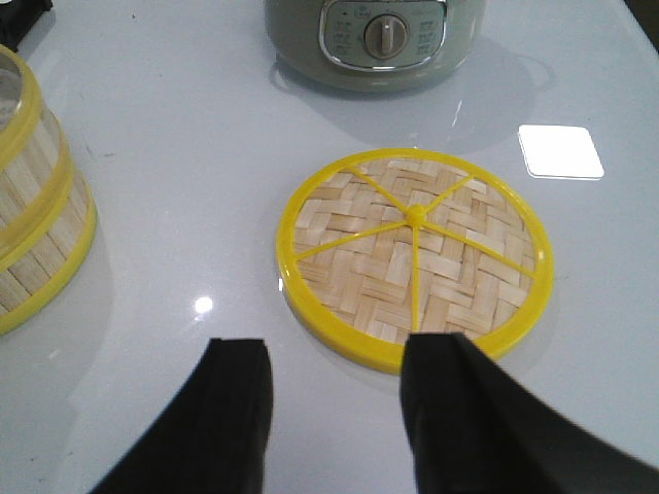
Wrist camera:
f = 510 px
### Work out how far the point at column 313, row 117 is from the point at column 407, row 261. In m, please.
About 0.226 m, straight-line.

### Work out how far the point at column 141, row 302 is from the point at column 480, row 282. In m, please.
About 0.256 m, straight-line.

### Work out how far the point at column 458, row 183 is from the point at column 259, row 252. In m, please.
About 0.179 m, straight-line.

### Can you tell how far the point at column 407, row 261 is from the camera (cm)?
That's 37.5 cm.

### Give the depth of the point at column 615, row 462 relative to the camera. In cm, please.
Roughly 6.5 cm.

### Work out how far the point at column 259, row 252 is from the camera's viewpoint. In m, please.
Maybe 0.422 m.

